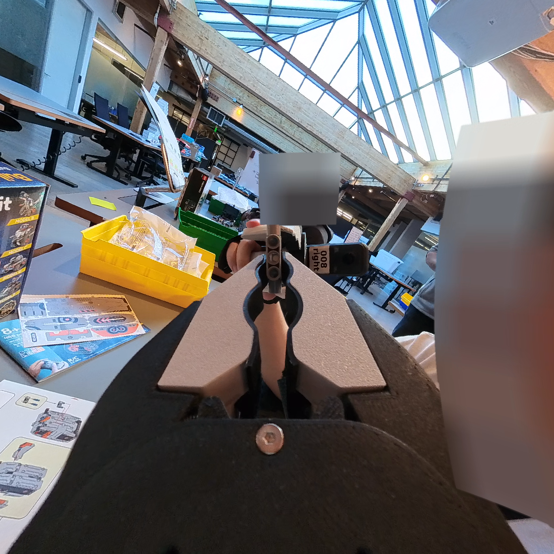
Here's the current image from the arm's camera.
The range from the camera to the bench at pixel 60,270 is 19.9 inches.
The depth at the point at 42,98 is 91.5 inches.
The blue booklet at pixel 75,351 sits 14.5 inches from the camera.
Between the yellow bin at pixel 143,270 and the point at 372,347, the nearer to the camera turns out to be the point at 372,347.
From the lens, the grey beam assembly at pixel 274,264 is about 4.8 inches away.
